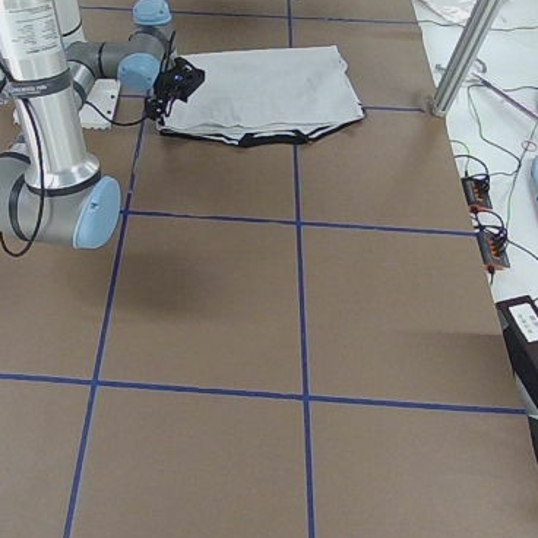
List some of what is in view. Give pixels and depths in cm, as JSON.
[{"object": "orange electronics board", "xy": [477, 195], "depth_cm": 138.1}]
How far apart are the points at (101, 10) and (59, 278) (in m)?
0.982
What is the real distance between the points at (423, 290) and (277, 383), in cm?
38.3
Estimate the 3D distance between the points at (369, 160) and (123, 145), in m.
0.621
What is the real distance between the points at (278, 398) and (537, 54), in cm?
151.5
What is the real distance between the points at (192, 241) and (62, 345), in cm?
35.7
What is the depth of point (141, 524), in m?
0.890
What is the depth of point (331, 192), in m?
1.298
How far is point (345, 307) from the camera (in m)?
1.118
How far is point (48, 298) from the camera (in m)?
1.125
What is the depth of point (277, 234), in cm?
122.4
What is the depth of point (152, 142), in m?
1.385
